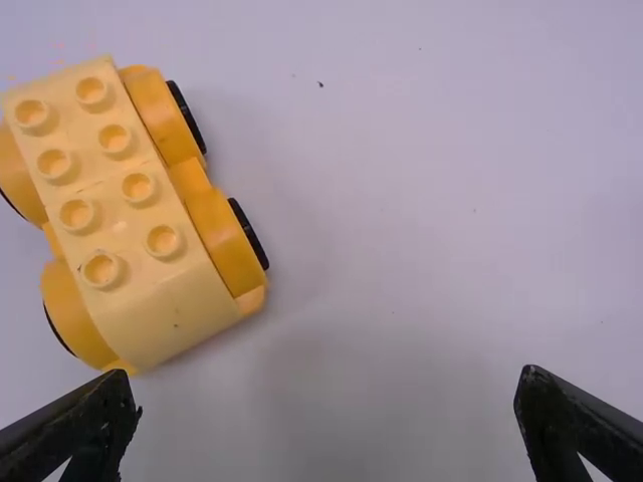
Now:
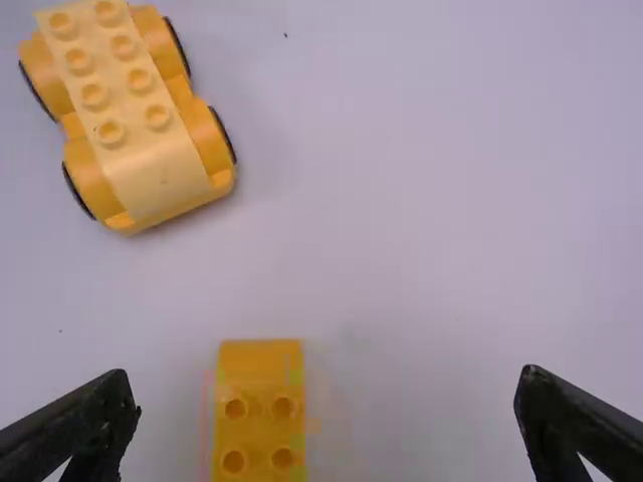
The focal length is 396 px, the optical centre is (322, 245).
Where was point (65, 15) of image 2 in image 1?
[38, 102]
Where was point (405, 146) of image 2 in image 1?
[475, 221]
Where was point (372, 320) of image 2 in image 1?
[447, 462]
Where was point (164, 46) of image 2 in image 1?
[170, 123]
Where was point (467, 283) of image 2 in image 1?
hidden
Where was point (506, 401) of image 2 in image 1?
out of view
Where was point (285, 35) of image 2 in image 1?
[321, 85]
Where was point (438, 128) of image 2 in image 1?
[514, 194]
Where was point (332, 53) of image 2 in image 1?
[376, 104]
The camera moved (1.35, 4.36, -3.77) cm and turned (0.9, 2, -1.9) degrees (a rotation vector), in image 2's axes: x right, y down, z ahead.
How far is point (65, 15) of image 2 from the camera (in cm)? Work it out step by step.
In image 1: (38, 102)
Lens distortion: small
Without the rotation = (38, 102) rotated by (-0.9, -2, 1.9) degrees = (23, 96)
Parallax in y = 96 - 15 = 81 px
Pixels from centre = 96 - 245 = -149 px
Depth = (focal length × move down - pixels from centre × move ahead) / parallax = (396 × 4.36 - (-149) × (-3.77)) / 81 = (1726.56 - 561.73) / 81 = 1164.83 / 81 = 14.4 cm
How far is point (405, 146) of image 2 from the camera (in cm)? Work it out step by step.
In image 1: (475, 221)
Lens distortion: small
Without the rotation = (475, 221) rotated by (-0.9, -2, 1.9) degrees = (460, 232)
Parallax in y = 232 - 146 = 86 px
Pixels from centre = 232 - 245 = -13 px
Depth = (focal length × move down - pixels from centre × move ahead) / parallax = (396 × 4.36 - (-13) × (-3.77)) / 86 = (1726.56 - 49.01) / 86 = 1677.55 / 86 = 19.5 cm
